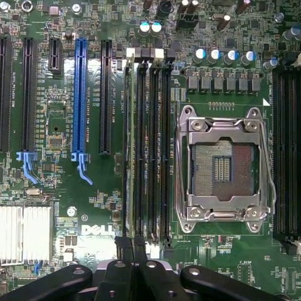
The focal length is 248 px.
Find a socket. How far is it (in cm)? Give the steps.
Location: (224, 166)
Opposite edges: (224, 220), (227, 118)
Size in the image = sqrt((227 - 224)^2 + (220 - 118)^2) = 102 px
Physical size: about 8.4 cm
Distance from the camera = focal length * physical size / size in the image = 248 * 8.4 / 102 = 20.4 cm
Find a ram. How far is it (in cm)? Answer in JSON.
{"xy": [131, 151], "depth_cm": 20.2}
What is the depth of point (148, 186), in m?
0.20
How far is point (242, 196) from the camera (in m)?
0.20
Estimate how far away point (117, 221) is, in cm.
20.2
